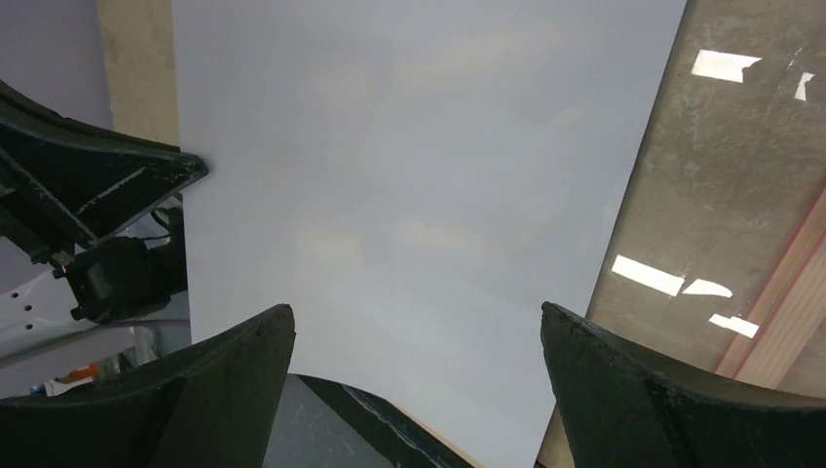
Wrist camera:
Are my fingertips within 400 mm of the white sheet at [414, 131]? Yes or no?
yes
